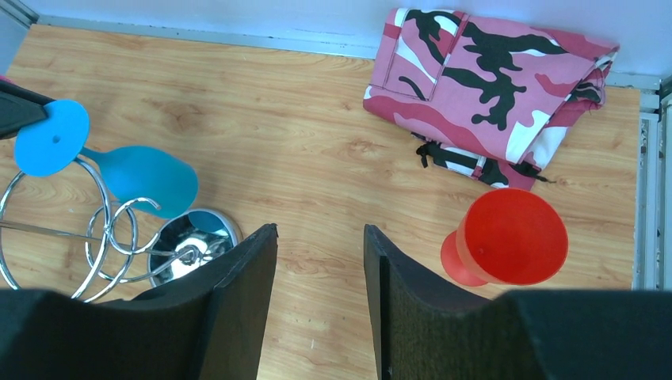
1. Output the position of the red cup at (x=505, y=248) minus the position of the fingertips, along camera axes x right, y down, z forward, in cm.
[18.8, 4.5, 21.0]
